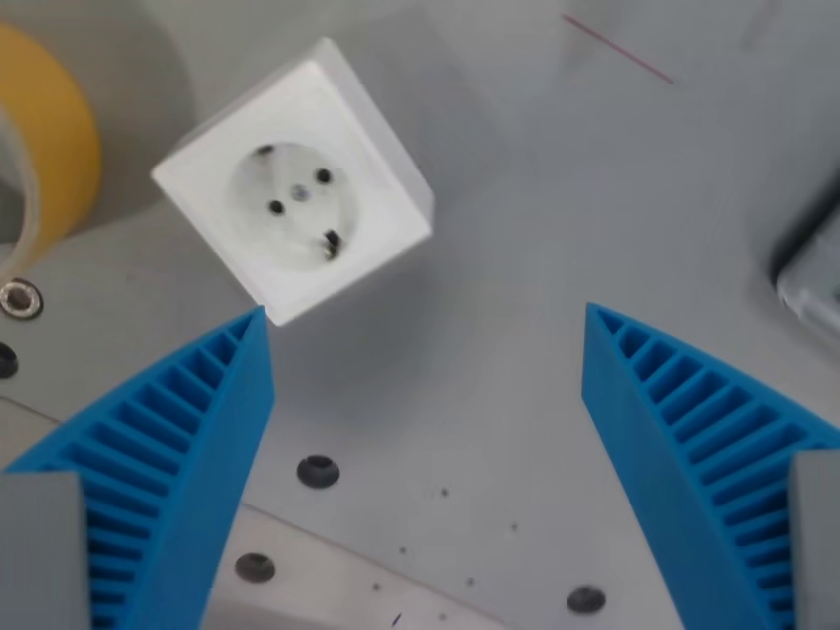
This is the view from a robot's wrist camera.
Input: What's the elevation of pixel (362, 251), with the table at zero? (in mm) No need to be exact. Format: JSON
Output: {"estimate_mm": 50}
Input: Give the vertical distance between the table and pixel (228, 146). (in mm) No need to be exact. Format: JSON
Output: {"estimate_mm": 48}
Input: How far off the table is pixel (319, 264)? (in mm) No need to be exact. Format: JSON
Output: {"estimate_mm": 47}
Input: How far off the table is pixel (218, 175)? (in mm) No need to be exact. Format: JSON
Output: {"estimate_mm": 48}
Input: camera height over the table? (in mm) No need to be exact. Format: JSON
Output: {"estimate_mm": 279}
